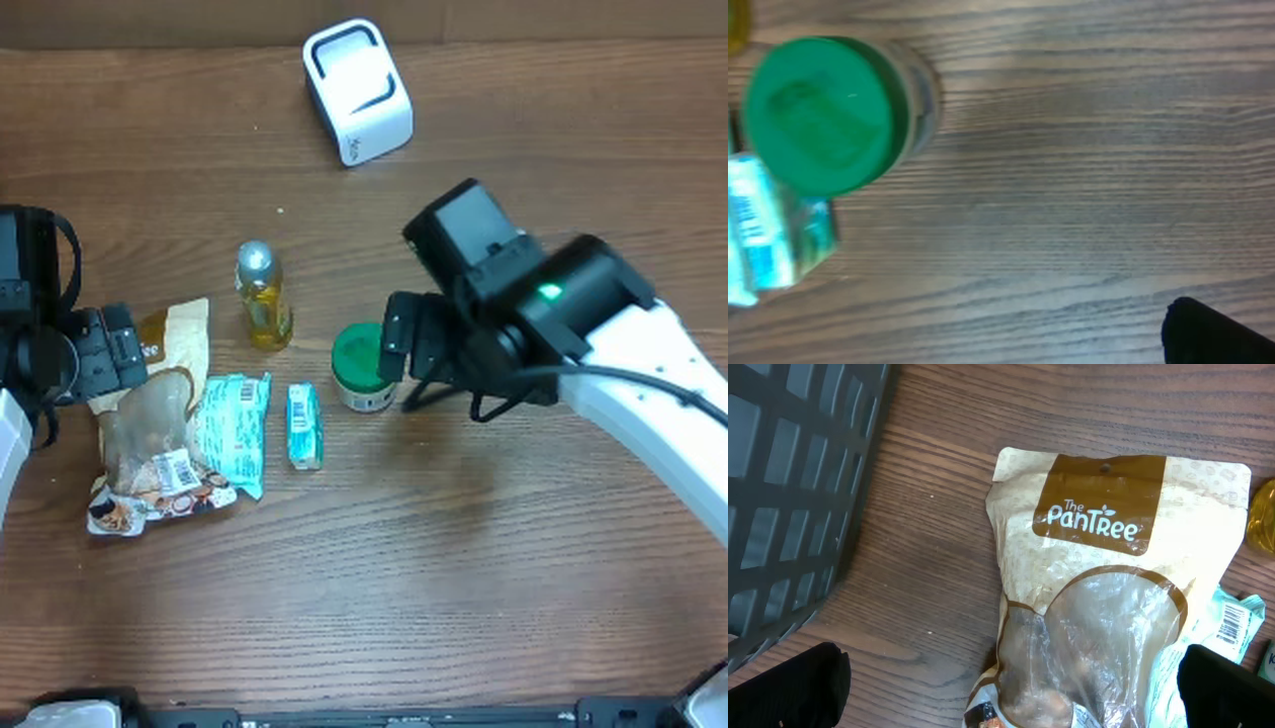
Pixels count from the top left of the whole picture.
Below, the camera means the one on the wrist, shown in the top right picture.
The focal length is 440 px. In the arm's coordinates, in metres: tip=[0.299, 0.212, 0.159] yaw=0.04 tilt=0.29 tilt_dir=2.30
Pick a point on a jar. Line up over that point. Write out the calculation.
Jar: at (827, 115)
Going straight down, the gripper lands at: (1008, 160)
Error right in the picture: about -0.067 m
Error up in the picture: about 0.033 m
Picture right, in the arm's axes = (cos(yaw), sin(yaw)) = (cos(0.04), sin(0.04)) = (0.999, 0.040)
Picture up, in the arm's axes = (-sin(yaw), cos(yaw)) = (-0.040, 0.999)
Move = error right * picture right + error up * picture up = -0.067 * (0.999, 0.040) + 0.033 * (-0.040, 0.999) = (-0.068, 0.030) m
Target = tip + move = (0.299, 0.212) + (-0.068, 0.030) = (0.231, 0.242) m
Length of the move = sqrt((-0.068)^2 + 0.030^2) = 0.074 m
Lined up to begin with (within 0.02 m)? 0.074 >= 0.02, so no
